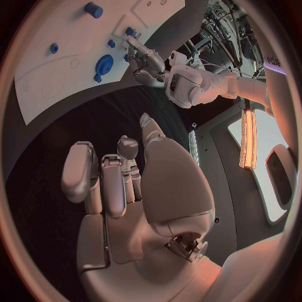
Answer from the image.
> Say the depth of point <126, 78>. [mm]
Around 390 mm.
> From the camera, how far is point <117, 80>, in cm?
Approximately 32.9 cm.
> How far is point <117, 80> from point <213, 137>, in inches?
Looks like 96.2 in.
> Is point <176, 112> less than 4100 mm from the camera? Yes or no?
yes
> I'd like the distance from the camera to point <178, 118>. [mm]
Estimated at 2592 mm.
